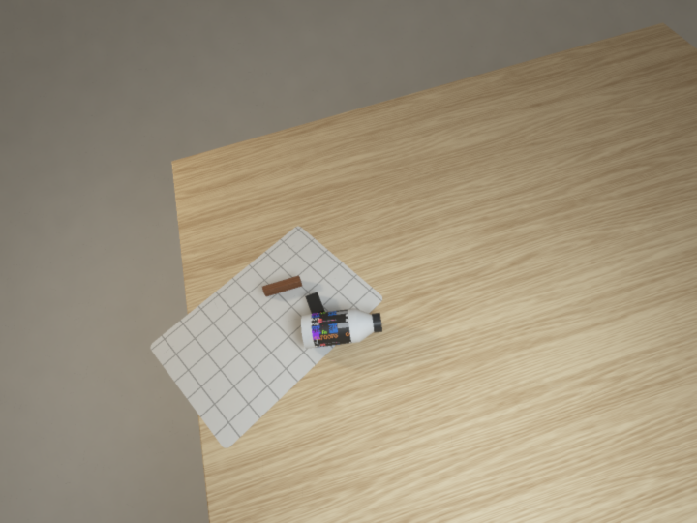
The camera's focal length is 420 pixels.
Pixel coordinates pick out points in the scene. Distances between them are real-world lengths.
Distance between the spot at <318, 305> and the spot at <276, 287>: 79 mm
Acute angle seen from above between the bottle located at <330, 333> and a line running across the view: 5°
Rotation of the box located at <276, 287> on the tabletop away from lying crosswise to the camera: 16°
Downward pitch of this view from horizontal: 59°
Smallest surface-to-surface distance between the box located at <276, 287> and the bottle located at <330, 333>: 67 mm
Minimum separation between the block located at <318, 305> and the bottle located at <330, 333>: 6 mm
